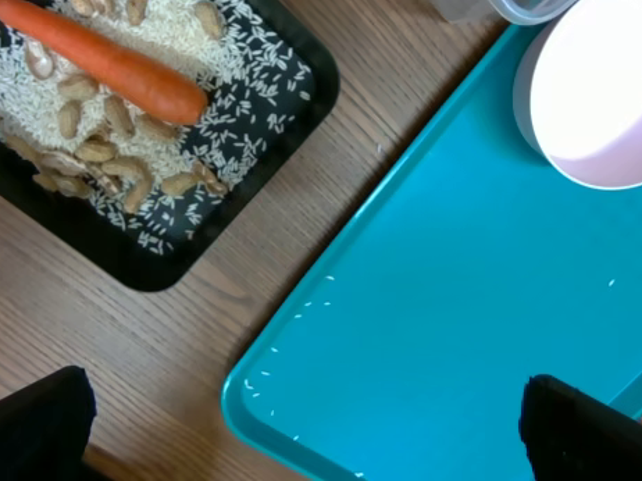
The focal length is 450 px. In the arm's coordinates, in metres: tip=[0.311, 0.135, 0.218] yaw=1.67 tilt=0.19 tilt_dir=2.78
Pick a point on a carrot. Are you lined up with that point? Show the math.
Carrot: pixel (157, 89)
Spot straight below the gripper: (280, 187)
Offset right in the picture ~ -0.070 m
Offset up in the picture ~ 0.062 m
Picture right, in the arm's axes = (cos(yaw), sin(yaw)) = (cos(1.67), sin(1.67)) = (-0.099, 0.995)
Picture up, in the arm's axes = (-sin(yaw), cos(yaw)) = (-0.995, -0.099)
Move = offset right * picture right + offset up * picture up = -0.070 * (-0.099, 0.995) + 0.062 * (-0.995, -0.099) = (-0.055, -0.076) m
Goal = tip + move = (0.311, 0.135) + (-0.055, -0.076) = (0.256, 0.059) m
Distance to move = sqrt((-0.055)**2 + (-0.076)**2) = 0.094 m
Lined up (within 0.02 m)? 0.094 >= 0.02, so no
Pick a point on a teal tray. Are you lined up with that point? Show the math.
Teal tray: pixel (503, 274)
Spot straight below the gripper: (280, 187)
Offset right in the picture ~ 0.167 m
Offset up in the picture ~ -0.067 m
Picture right, in the arm's axes = (cos(yaw), sin(yaw)) = (cos(1.67), sin(1.67)) = (-0.099, 0.995)
Picture up, in the arm's axes = (-sin(yaw), cos(yaw)) = (-0.995, -0.099)
Move = offset right * picture right + offset up * picture up = 0.167 * (-0.099, 0.995) + (-0.067) * (-0.995, -0.099) = (0.050, 0.173) m
Goal = tip + move = (0.311, 0.135) + (0.050, 0.173) = (0.361, 0.308) m
Distance to move = sqrt(0.050**2 + 0.173**2) = 0.180 m
Lined up (within 0.02 m)? 0.180 >= 0.02, so no
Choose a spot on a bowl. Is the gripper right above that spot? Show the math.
Bowl: pixel (627, 71)
Spot straight below the gripper: (280, 187)
Offset right in the picture ~ 0.223 m
Offset up in the picture ~ 0.078 m
Picture right, in the arm's axes = (cos(yaw), sin(yaw)) = (cos(1.67), sin(1.67)) = (-0.099, 0.995)
Picture up, in the arm's axes = (-sin(yaw), cos(yaw)) = (-0.995, -0.099)
Move = offset right * picture right + offset up * picture up = 0.223 * (-0.099, 0.995) + 0.078 * (-0.995, -0.099) = (-0.100, 0.214) m
Goal = tip + move = (0.311, 0.135) + (-0.100, 0.214) = (0.211, 0.349) m
Distance to move = sqrt((-0.100)**2 + 0.214**2) = 0.236 m
Lined up (within 0.02 m)? 0.236 >= 0.02, so no
